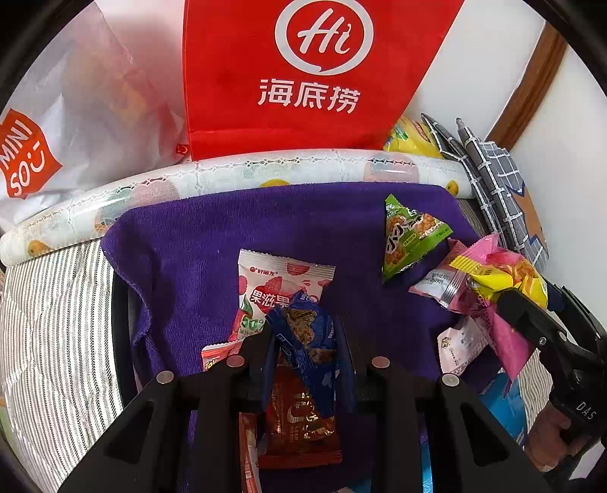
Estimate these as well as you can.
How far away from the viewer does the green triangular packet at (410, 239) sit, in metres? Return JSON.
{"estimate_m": 0.178}
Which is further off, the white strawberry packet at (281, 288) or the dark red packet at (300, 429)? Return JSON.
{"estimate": "white strawberry packet"}
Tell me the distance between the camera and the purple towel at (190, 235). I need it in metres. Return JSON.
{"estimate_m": 0.162}
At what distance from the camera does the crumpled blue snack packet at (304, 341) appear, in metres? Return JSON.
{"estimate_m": 0.106}
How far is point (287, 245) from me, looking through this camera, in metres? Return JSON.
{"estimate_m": 0.187}
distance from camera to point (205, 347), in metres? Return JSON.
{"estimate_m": 0.135}
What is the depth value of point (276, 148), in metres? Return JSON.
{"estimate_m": 0.218}
